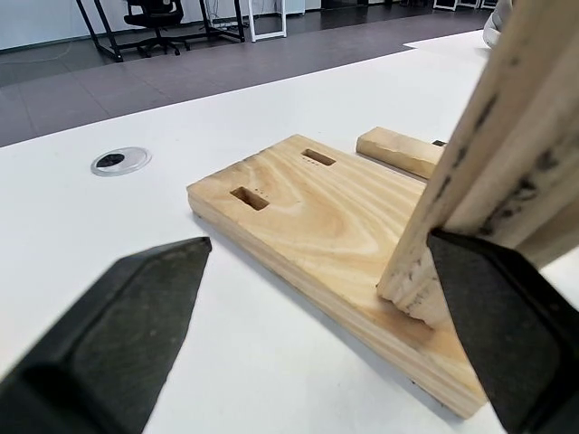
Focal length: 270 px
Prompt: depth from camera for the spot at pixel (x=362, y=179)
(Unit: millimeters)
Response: Approx. 238 mm

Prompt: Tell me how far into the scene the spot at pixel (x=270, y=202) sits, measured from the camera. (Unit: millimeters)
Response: Approx. 213 mm

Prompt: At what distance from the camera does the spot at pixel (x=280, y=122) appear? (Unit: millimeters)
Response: Approx. 391 mm

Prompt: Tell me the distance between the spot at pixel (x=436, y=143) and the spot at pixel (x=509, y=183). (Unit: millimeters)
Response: Approx. 313 mm

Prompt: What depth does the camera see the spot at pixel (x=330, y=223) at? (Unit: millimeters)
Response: Approx. 196 mm

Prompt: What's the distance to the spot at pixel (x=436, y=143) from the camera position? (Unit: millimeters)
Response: Approx. 343 mm

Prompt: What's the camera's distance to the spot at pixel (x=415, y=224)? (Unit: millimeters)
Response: Approx. 98 mm

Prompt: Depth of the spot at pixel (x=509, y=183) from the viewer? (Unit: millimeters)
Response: Approx. 71 mm

